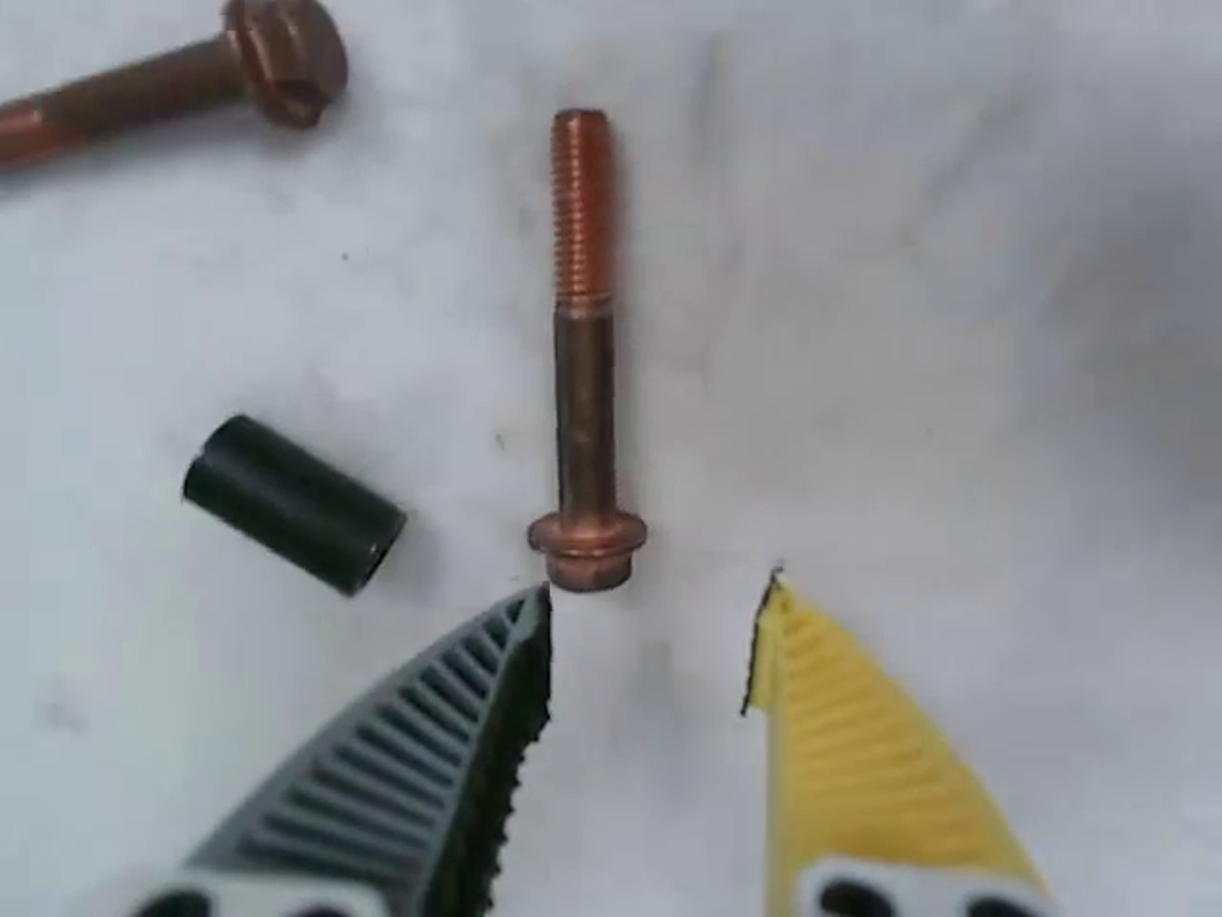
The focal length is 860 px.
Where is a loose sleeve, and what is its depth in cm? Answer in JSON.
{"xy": [296, 501], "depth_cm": 15.6}
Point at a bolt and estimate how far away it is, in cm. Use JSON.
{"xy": [587, 365], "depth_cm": 14.9}
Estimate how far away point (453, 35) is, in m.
0.143
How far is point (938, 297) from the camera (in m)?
0.145
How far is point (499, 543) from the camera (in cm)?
17.2
